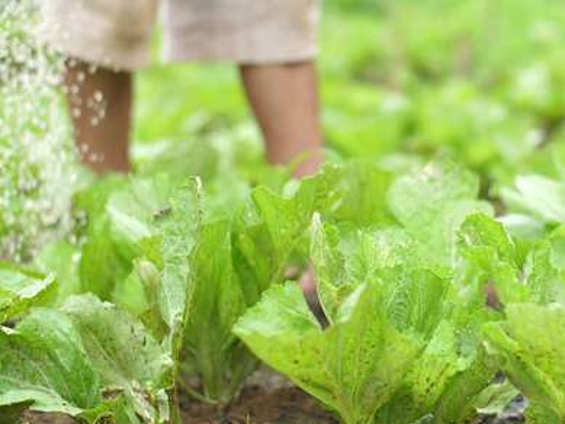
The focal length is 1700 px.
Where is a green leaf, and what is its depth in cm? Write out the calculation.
Pixel: (217, 315)
Opposite edges: (212, 222), (220, 401)
Span in pixels = √((220 − 212)² + (401 − 222)²) = 179 px
Actual span ≈ 21.0 cm
Depth = focal length × actual span / span in pixels = 1700 × 21.0 / 179 = 199.4 cm
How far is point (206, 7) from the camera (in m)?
2.899
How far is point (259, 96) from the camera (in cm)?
284.3
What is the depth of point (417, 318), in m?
1.815
